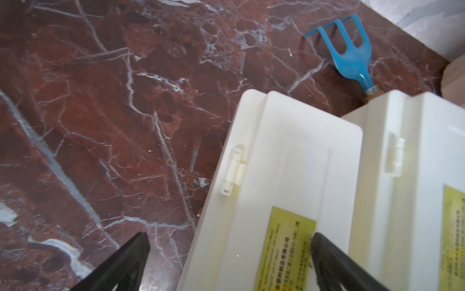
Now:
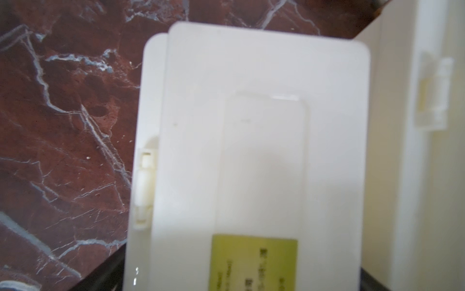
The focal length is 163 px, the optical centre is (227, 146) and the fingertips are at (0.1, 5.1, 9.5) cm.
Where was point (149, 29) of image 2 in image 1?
[214, 72]
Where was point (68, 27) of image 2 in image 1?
[159, 57]
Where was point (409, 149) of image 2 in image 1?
[383, 186]
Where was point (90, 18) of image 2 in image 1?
[175, 54]
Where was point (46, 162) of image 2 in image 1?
[116, 146]
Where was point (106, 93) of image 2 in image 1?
[174, 107]
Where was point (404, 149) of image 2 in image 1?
[380, 186]
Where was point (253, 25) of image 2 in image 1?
[284, 87]
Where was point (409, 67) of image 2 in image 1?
[383, 139]
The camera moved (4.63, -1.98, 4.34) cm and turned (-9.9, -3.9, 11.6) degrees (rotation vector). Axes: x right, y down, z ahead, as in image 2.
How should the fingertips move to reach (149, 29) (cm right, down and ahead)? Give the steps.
Match in image 1: (214, 72)
Lens distortion: small
With the camera's turn undone = (214, 72) rotated by (9.9, 3.9, -11.6) degrees = (205, 39)
Parallax in x = 205 - 149 = 56 px
Pixels from centre = 205 - 227 = -22 px
Depth = (focal length · move right - pixels from centre · move ahead) / parallax = (163 · 4.63 - (-22) · 4.34) / 56 = (754.69 - (-95.48)) / 56 = 850.17 / 56 = 15.2 cm
Right of the camera ≈ -7.3 cm
Down from the camera ≈ -10.2 cm
From the fingertips = (right, down, depth) - fingertips = (-7.3, -10.2, 15.2) - (0.1, 5.1, 9.5) = (-7.4, -15.3, 5.7) cm
Between the fingers? no
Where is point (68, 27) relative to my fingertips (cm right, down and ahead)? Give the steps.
Match in image 1: (159, 57)
Lens distortion: small
With the camera's turn undone = (159, 57) rotated by (9.9, 3.9, -11.6) degrees = (144, 37)
Parallax in x = 144 - 68 = 76 px
Pixels from centre = 144 - 227 = -83 px
Depth = (focal length · move right - pixels from centre · move ahead) / parallax = (163 · 4.63 - (-83) · 4.34) / 76 = (754.69 - (-360.22)) / 76 = 1114.91 / 76 = 14.7 cm
Right of the camera ≈ -14.3 cm
Down from the camera ≈ -10.0 cm
From the fingertips = (right, down, depth) - fingertips = (-14.3, -10.0, 14.7) - (0.1, 5.1, 9.5) = (-14.4, -15.1, 5.2) cm
Between the fingers? no
